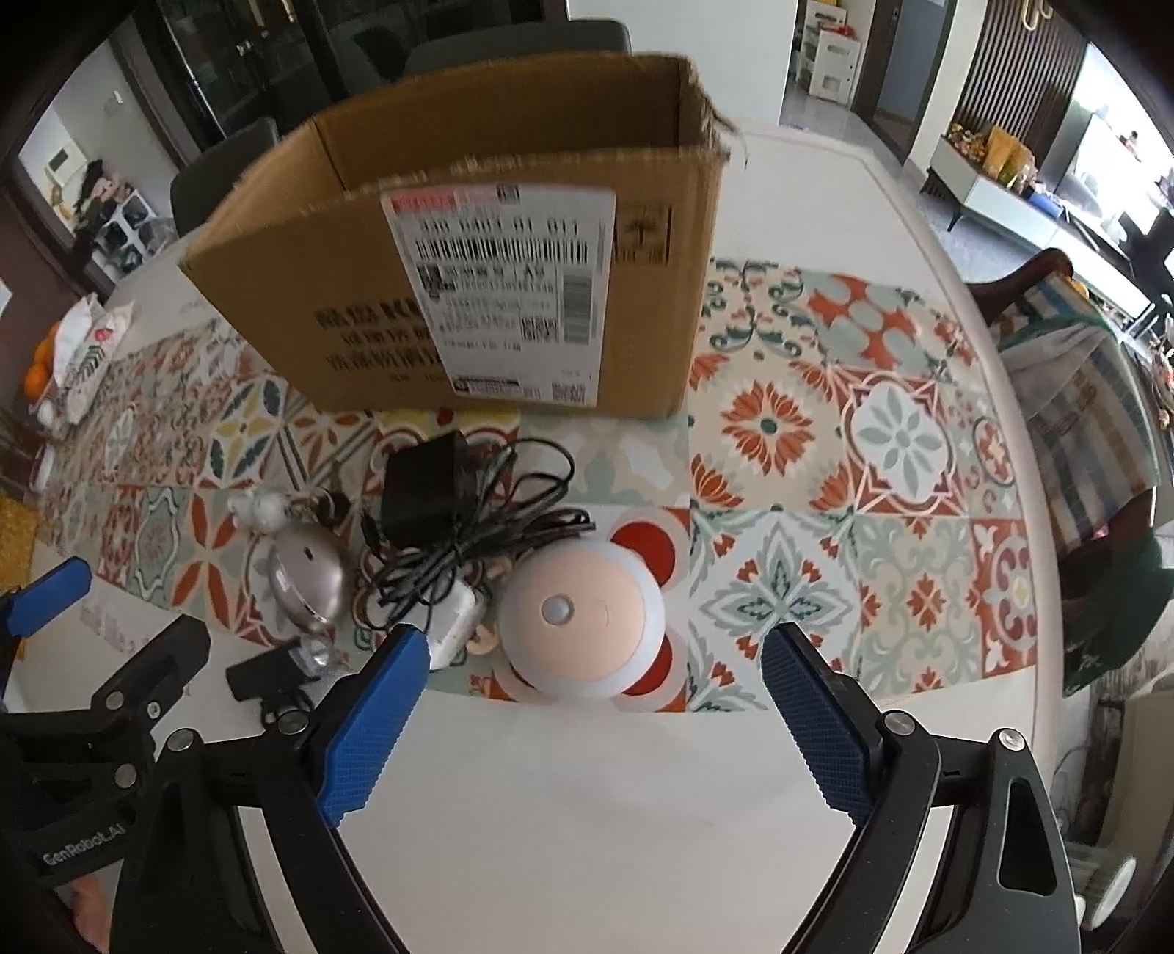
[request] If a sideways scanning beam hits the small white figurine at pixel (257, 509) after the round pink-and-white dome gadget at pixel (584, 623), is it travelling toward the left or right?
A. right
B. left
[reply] B
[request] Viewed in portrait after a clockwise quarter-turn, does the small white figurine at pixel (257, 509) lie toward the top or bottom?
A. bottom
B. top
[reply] B
